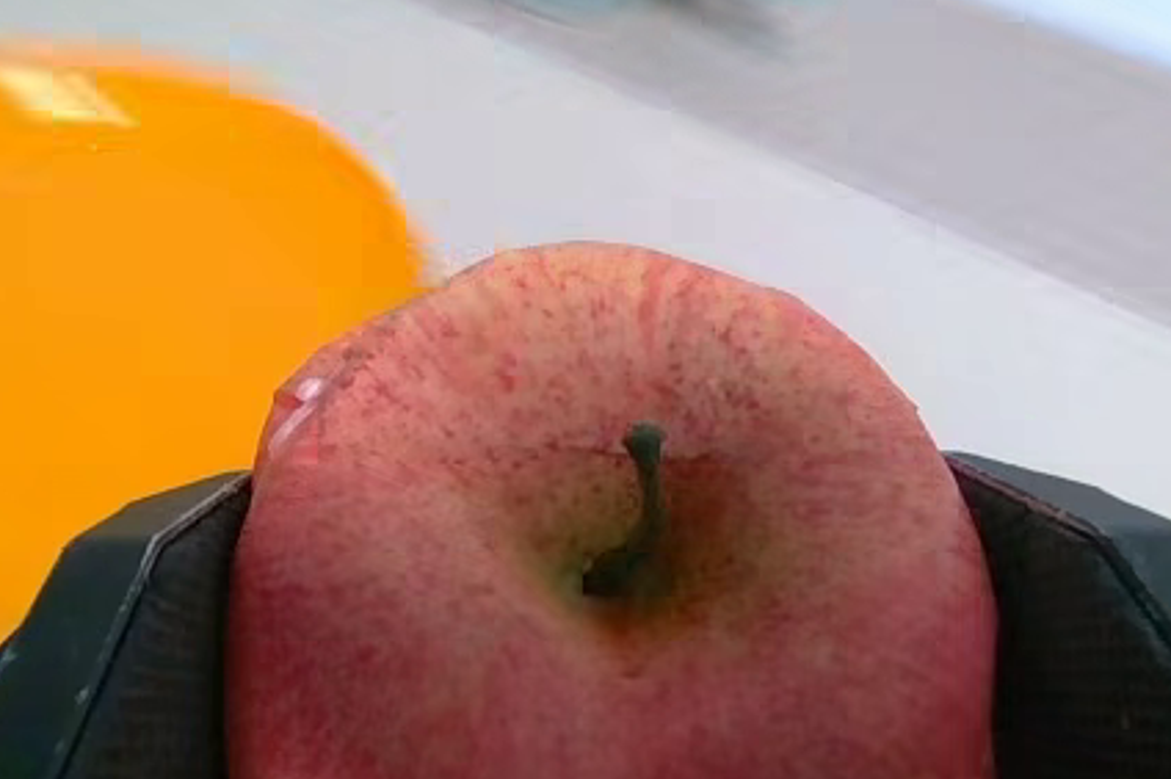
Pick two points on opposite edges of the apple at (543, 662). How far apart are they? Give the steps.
Actual size ≈ 5.6 cm
Endpoints: (227, 662), (992, 662)
Size in pixels = 992 - 227 = 765 px
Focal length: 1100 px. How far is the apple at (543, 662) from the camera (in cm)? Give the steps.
Distance = focal length * actual size / size in pixels = 1100 * 5.6 / 765 = 8.1 cm
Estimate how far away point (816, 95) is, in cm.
41.6
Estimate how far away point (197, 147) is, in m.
0.321
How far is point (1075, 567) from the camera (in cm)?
7.4
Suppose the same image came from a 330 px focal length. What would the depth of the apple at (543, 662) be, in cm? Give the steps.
Distance = focal length * actual size / size in pixels = 330 * 5.6 / 765 = 2.4 cm
